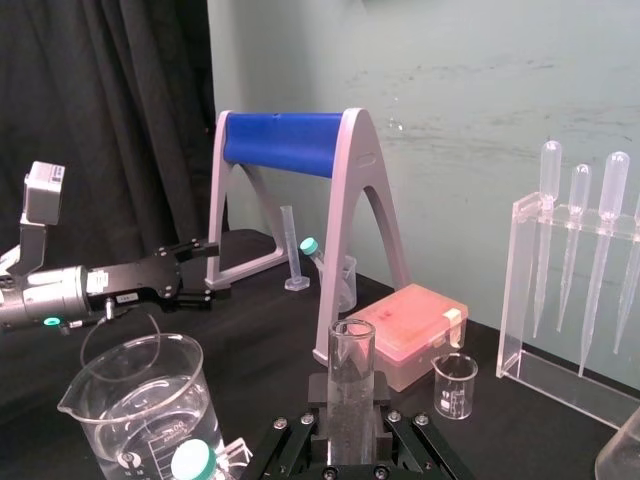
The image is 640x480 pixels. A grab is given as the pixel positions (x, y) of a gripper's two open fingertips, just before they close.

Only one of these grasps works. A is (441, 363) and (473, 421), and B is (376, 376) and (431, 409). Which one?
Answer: A

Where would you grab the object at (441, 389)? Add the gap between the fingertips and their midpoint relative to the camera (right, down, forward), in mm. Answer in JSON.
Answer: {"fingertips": [[420, 385], [487, 394]], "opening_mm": 61, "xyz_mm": [123, 137, 374]}

